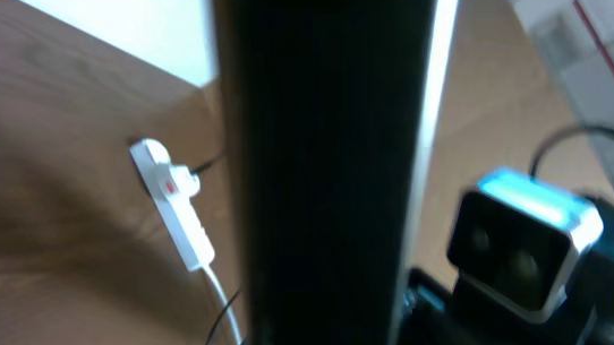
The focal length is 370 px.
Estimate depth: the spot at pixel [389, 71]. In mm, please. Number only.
46
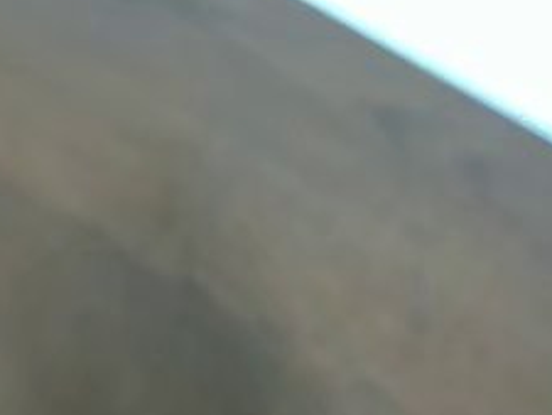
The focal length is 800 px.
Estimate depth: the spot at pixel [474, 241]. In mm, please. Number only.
632
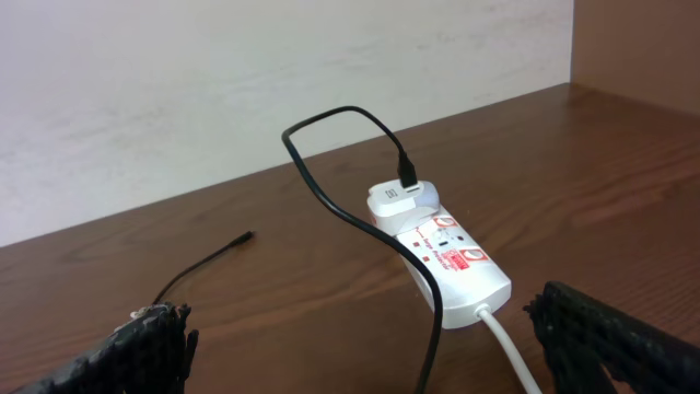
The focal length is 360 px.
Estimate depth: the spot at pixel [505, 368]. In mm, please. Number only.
240
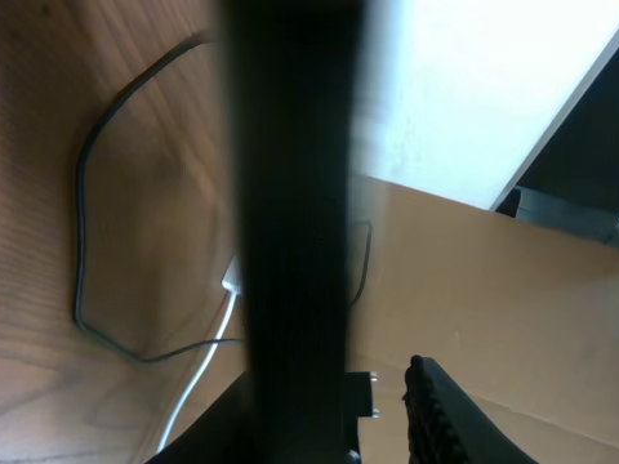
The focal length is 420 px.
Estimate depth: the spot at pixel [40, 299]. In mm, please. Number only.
280
